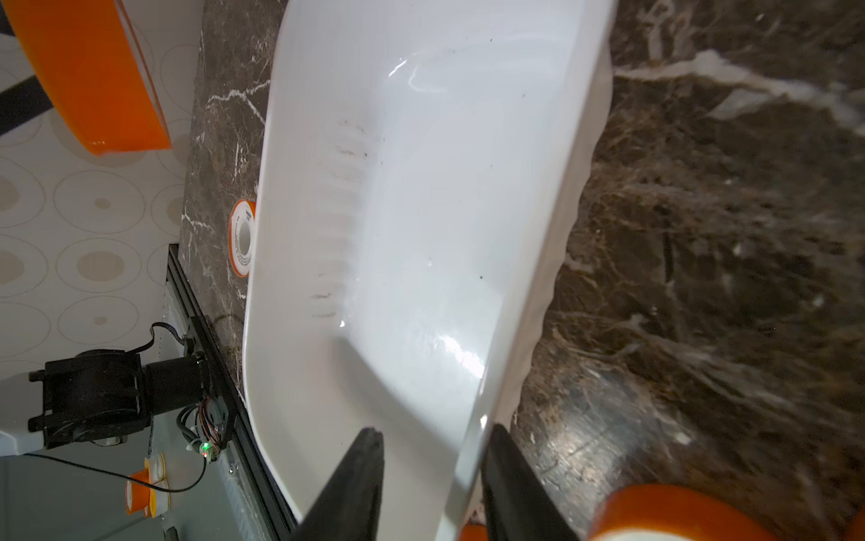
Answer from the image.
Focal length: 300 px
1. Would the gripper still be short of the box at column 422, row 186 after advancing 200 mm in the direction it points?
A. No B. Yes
A
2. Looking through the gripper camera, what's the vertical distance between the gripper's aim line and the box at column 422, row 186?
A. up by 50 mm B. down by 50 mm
A
